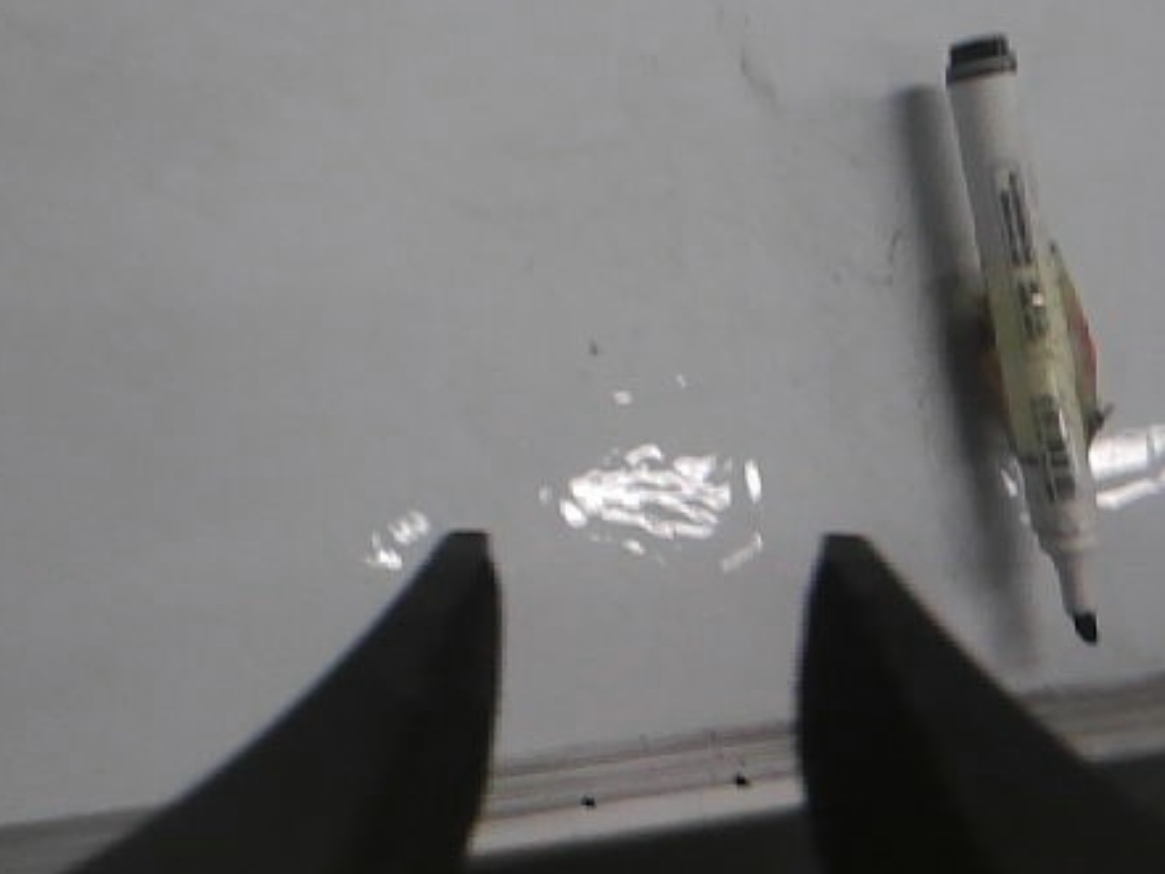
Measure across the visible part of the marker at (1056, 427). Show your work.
Actual size ~ 13.8 cm
Endpoints: (989, 39), (1093, 642)
Apparent size = sqrt((1093 - 989)**2 + (642 - 39)**2) = 612 px
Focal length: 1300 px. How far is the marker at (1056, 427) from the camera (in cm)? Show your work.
Depth = focal length * actual size / apparent size = 1300 * 13.8 / 612 = 29.3 cm
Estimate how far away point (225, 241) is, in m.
0.244
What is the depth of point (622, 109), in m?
0.271
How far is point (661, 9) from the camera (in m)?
0.275
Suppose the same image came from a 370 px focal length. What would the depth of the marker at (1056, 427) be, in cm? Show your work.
Depth = focal length * actual size / apparent size = 370 * 13.8 / 612 = 8.3 cm
